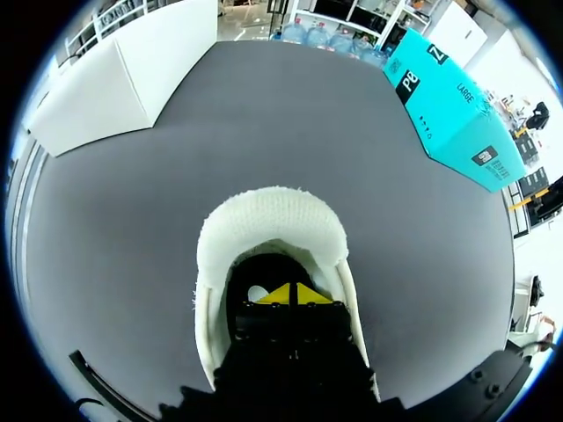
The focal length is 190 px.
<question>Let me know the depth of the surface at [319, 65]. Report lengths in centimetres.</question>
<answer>25.9 centimetres</answer>
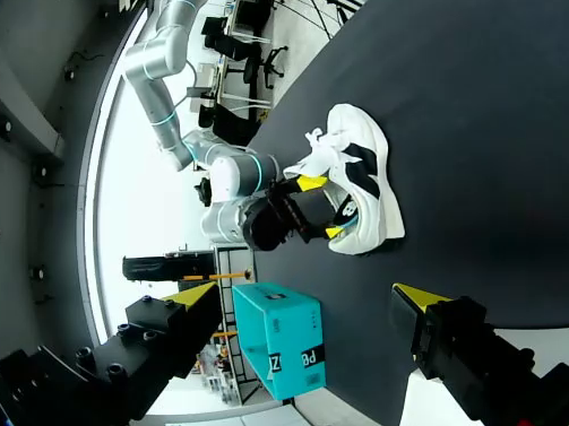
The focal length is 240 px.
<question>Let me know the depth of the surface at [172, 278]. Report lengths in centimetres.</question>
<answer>229.7 centimetres</answer>
